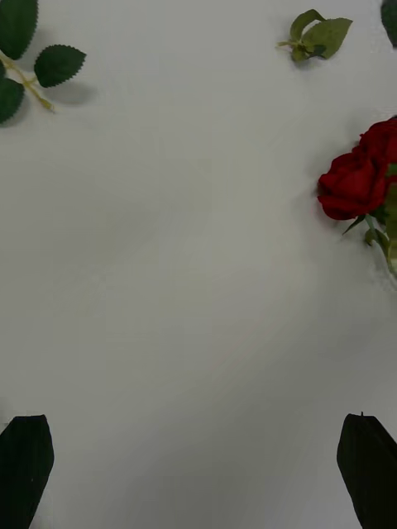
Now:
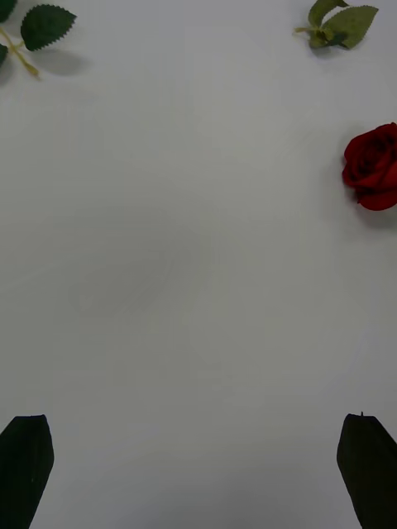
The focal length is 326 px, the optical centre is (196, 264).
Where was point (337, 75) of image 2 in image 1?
[316, 85]
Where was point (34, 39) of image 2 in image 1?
[47, 76]
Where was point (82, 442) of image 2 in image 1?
[121, 431]
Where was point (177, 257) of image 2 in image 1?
[187, 268]
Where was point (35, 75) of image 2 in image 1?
[48, 108]
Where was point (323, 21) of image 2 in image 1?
[303, 33]
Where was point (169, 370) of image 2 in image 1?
[186, 366]
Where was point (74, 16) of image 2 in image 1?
[84, 55]
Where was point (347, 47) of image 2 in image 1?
[325, 57]
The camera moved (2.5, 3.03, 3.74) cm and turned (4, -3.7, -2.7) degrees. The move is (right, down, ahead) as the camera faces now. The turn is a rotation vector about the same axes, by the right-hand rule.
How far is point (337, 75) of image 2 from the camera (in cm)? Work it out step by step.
Match in image 1: (316, 85)
Lens distortion: small
Without the rotation = (316, 85) rotated by (-4, 3.7, 2.7) degrees = (344, 115)
Shift in y = 115 - 75 = 40 px
Pixels from centre = 115 - 264 = -149 px
Depth = (focal length * move down - pixels from centre * move ahead) / shift = (326 * 3.03 - (-149) * 3.74) / 40 = (987.78 - (-557.26)) / 40 = 1545.04 / 40 = 38.6 cm
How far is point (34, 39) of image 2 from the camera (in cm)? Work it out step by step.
Match in image 1: (47, 76)
Lens distortion: too large to triangulate
Estimated depth ~ 23.8 cm
